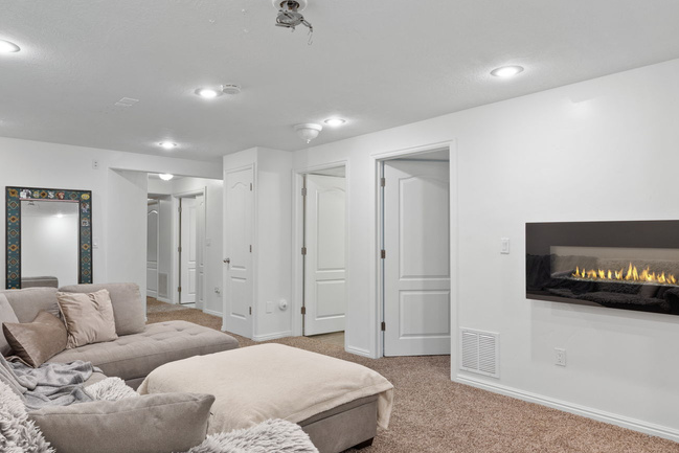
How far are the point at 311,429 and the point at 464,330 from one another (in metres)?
2.10

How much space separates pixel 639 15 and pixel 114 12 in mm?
2572

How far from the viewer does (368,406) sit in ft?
8.88

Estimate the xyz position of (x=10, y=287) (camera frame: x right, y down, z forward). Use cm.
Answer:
(-346, 64, 487)

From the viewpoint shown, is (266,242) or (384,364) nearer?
(384,364)

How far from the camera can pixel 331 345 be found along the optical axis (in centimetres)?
537

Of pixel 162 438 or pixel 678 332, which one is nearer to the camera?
pixel 162 438

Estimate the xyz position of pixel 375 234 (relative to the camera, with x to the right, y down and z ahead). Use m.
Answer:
(0.35, 0.10, 4.88)

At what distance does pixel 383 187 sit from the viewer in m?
4.94

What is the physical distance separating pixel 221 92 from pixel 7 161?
10.0ft

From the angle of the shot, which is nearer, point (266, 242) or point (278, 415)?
point (278, 415)

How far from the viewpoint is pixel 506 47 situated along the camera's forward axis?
2.86 meters

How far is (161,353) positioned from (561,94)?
3.40m

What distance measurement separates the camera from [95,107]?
3952 millimetres

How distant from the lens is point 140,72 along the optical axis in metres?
3.18

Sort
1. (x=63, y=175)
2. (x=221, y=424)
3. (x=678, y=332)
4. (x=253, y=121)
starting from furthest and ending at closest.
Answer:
(x=63, y=175) → (x=253, y=121) → (x=678, y=332) → (x=221, y=424)

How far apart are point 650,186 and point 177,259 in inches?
288

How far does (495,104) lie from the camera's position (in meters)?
3.95

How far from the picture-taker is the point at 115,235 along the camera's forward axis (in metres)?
5.70

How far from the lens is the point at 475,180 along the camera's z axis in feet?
13.3

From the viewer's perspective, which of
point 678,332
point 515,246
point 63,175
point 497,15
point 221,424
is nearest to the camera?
point 221,424

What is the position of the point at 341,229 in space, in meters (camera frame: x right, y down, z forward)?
(0.02, 0.05, 6.30)

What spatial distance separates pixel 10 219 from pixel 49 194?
468 millimetres
